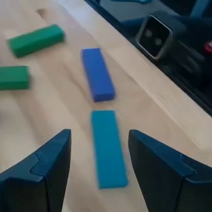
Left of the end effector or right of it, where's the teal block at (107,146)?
Right
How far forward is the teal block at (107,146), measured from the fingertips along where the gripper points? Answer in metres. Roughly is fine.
Roughly 0.05 metres
